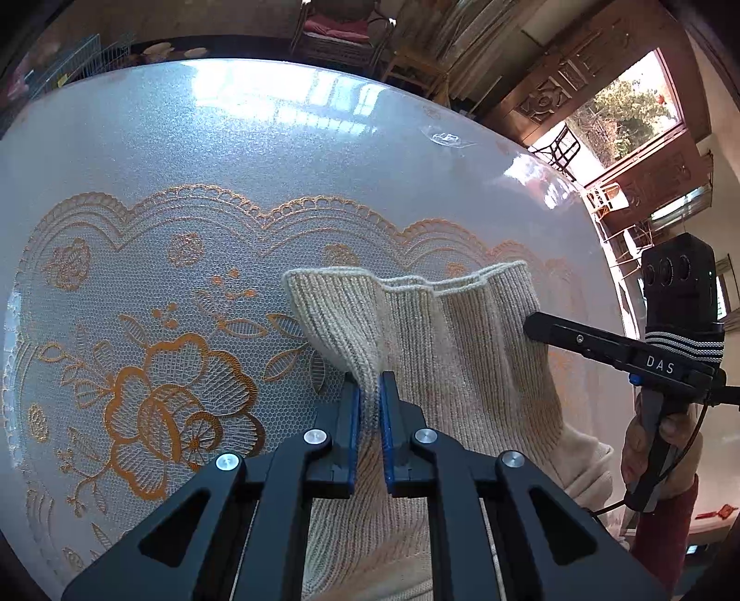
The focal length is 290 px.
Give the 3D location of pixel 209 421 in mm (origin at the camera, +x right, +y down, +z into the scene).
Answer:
(-76, 55, 117)

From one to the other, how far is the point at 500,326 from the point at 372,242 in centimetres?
10.3

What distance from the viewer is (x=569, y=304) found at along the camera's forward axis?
27.3 cm

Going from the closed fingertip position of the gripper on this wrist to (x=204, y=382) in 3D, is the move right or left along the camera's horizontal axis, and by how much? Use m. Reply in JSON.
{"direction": "left", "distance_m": 0.079}

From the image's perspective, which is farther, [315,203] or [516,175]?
[516,175]

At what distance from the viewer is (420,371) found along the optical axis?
0.161 meters

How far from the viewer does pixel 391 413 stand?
0.310ft

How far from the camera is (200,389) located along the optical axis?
12.0 centimetres

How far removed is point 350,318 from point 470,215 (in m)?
0.158

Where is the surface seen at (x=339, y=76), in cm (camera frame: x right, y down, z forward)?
(-2.7, -25.3, 23.2)

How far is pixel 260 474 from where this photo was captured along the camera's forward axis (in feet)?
0.216

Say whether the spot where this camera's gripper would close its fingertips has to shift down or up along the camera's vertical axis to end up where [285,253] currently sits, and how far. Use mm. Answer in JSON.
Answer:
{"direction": "up", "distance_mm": 66}

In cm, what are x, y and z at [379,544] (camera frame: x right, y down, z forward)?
(0.9, 14.1, 12.7)

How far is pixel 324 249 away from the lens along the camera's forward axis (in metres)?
0.167

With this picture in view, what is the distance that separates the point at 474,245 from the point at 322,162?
0.457 feet

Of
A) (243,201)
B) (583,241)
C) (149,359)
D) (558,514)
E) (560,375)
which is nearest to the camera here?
(558,514)

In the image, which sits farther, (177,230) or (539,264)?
(539,264)

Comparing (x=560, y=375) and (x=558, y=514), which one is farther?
(x=560, y=375)

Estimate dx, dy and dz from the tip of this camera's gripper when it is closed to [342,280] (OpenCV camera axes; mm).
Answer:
(-12, -51, 28)

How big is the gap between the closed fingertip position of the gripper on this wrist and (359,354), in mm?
17

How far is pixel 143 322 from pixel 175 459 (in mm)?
72

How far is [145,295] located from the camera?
0.119m

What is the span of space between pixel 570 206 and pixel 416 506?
504mm

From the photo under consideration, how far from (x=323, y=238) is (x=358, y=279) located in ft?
0.113

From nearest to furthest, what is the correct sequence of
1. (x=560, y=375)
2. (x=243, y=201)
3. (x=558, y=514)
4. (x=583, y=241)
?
(x=558, y=514), (x=243, y=201), (x=560, y=375), (x=583, y=241)

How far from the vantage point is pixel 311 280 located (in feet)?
0.494

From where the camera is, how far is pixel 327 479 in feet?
0.217
